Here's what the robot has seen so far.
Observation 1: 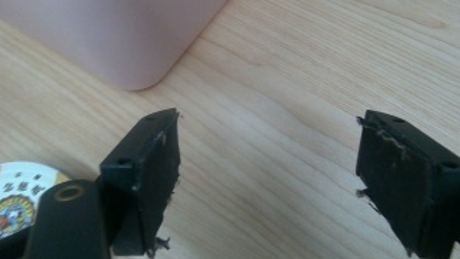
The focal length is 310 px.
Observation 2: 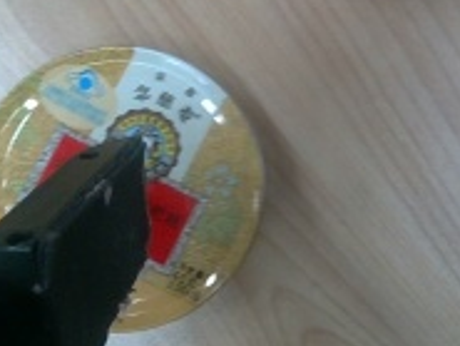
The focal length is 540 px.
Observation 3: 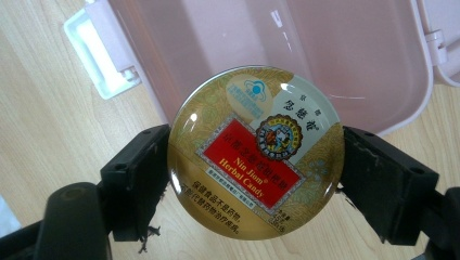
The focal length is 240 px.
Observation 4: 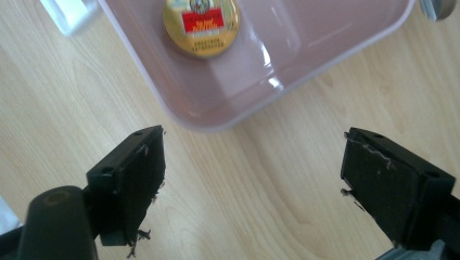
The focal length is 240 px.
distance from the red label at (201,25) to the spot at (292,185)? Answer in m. 0.20
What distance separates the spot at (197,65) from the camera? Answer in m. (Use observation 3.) 0.24
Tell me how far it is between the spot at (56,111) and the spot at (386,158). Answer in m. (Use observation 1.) 0.16
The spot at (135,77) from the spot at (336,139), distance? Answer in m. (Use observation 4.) 0.23
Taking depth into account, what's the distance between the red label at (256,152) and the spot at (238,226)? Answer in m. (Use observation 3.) 0.03
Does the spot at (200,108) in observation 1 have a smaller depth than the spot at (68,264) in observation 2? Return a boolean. False
